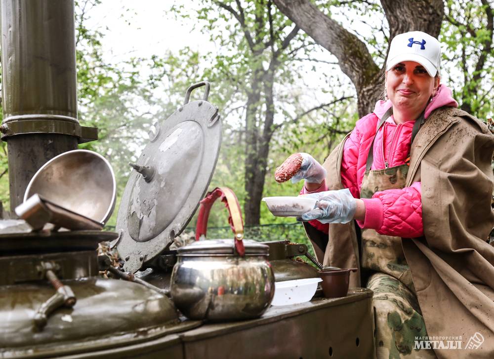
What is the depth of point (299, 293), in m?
1.96
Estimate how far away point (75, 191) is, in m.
1.93
